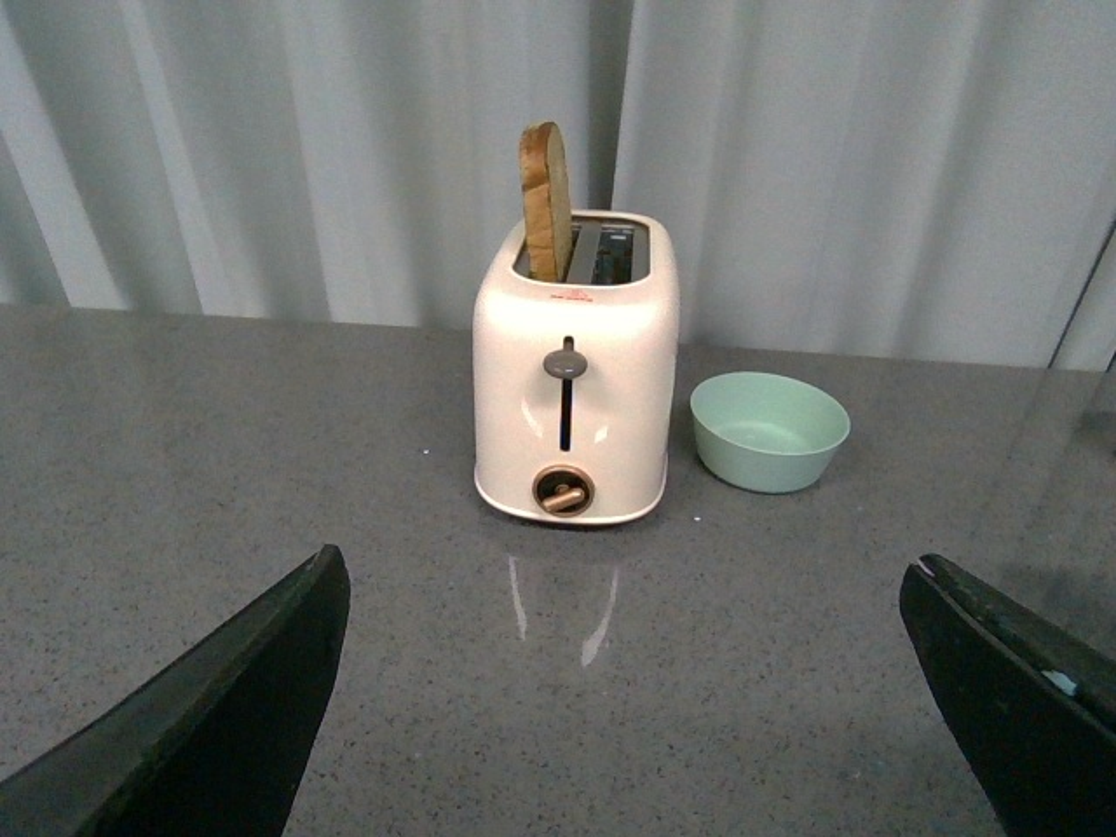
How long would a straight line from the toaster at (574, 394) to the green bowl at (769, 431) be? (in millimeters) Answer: 247 millimetres
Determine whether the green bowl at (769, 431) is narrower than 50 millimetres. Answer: nope
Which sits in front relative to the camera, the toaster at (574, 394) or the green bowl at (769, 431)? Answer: the toaster
